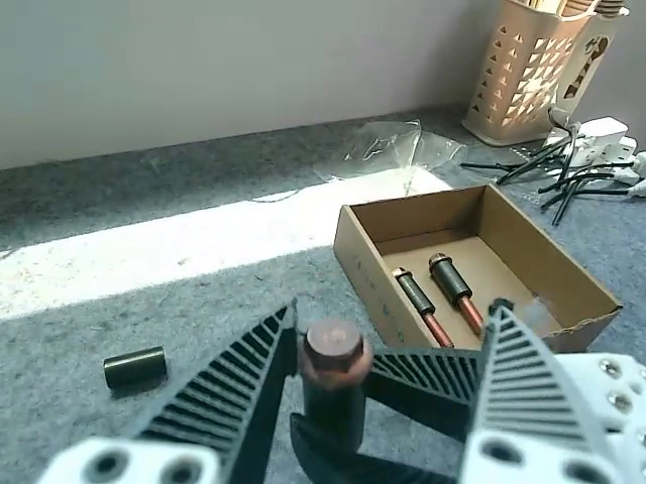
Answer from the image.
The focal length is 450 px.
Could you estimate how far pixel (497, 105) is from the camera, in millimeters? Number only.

560

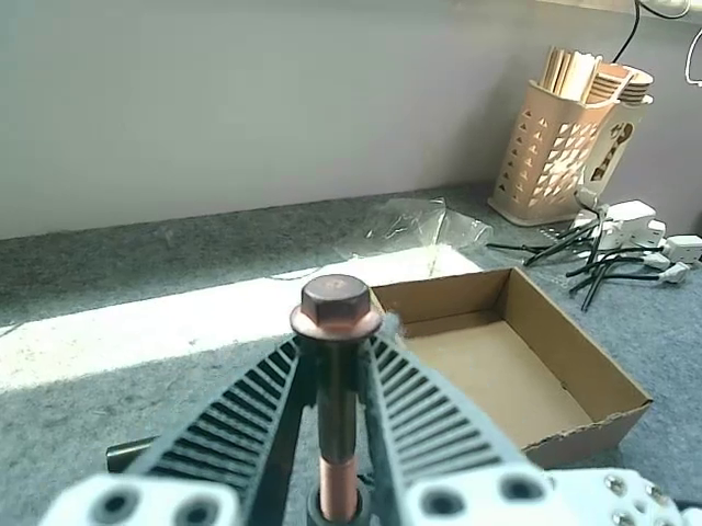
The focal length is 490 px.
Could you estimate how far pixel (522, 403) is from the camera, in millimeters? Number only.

374

